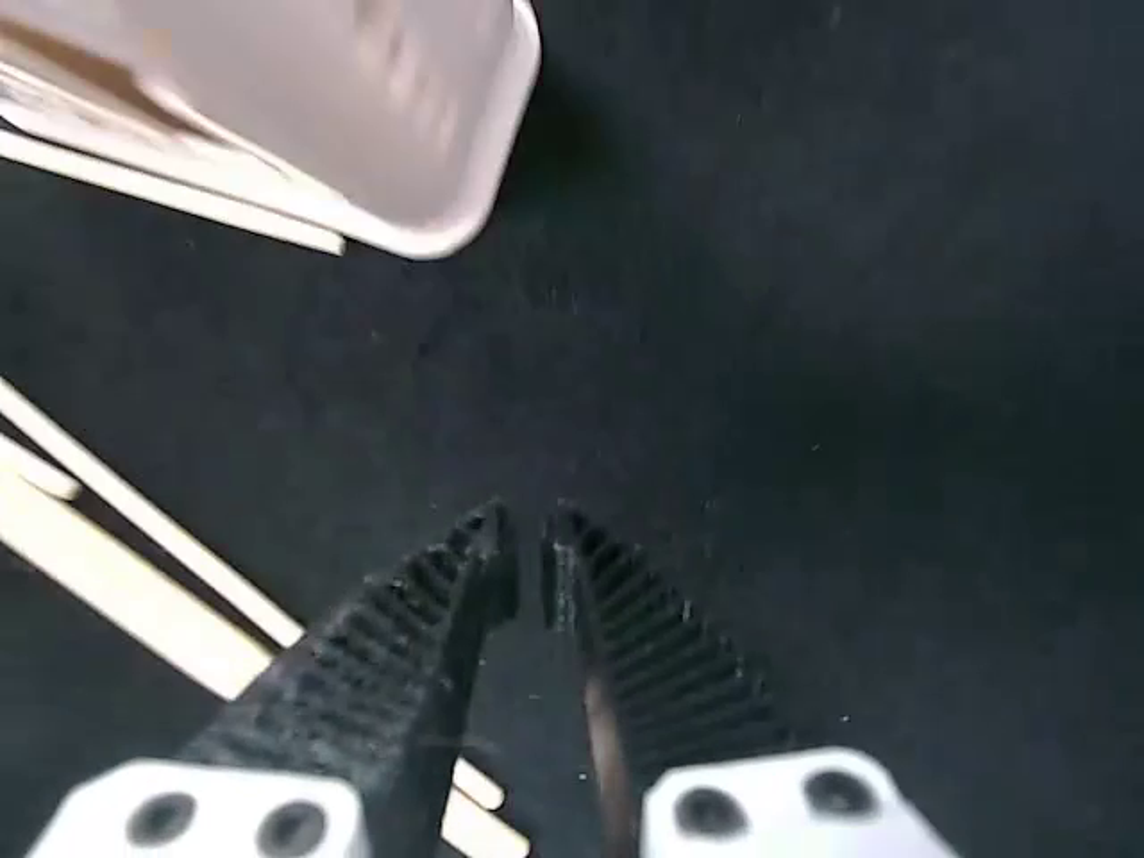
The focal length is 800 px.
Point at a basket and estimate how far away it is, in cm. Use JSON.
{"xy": [403, 126], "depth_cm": 16.5}
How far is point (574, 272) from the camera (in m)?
0.207
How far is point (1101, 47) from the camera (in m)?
0.198
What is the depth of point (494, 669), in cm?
21.1
